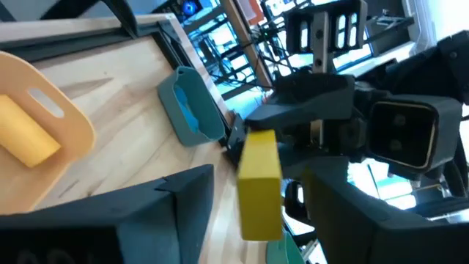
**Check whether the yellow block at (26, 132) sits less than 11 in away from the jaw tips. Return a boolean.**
True

